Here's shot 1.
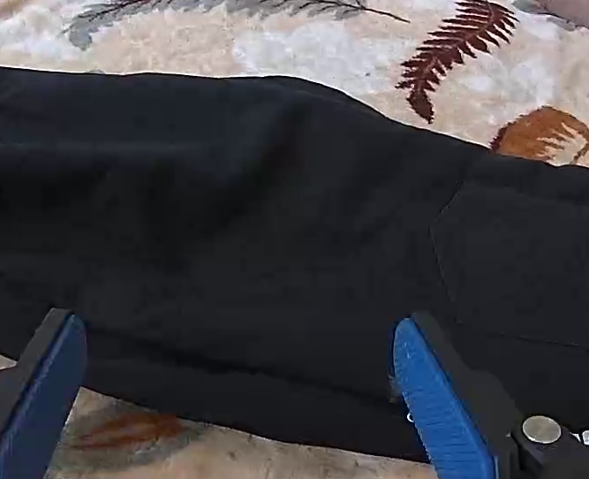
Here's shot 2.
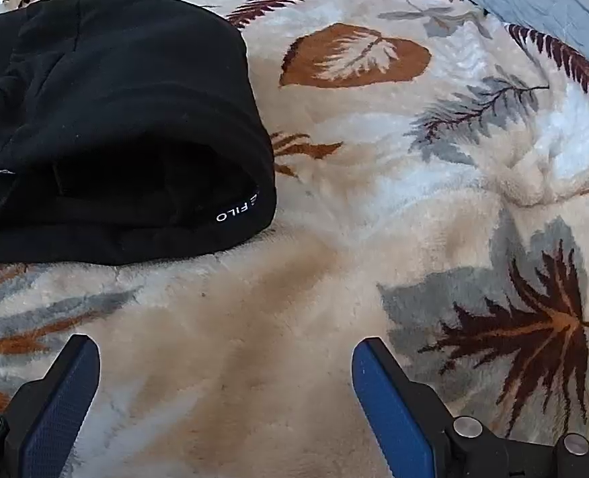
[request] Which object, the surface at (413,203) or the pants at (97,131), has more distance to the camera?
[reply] surface at (413,203)
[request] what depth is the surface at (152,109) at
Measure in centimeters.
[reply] 12.7
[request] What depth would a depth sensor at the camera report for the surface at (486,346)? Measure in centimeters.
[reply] 14.8
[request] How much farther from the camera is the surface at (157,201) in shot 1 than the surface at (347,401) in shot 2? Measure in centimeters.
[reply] 8.9
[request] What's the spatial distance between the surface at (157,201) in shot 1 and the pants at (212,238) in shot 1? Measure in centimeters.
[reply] 2.7
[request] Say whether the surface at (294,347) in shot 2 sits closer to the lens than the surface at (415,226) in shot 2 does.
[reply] yep
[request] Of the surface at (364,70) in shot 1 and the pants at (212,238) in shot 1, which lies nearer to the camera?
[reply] pants at (212,238) in shot 1
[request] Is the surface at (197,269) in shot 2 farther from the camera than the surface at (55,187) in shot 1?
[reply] nope
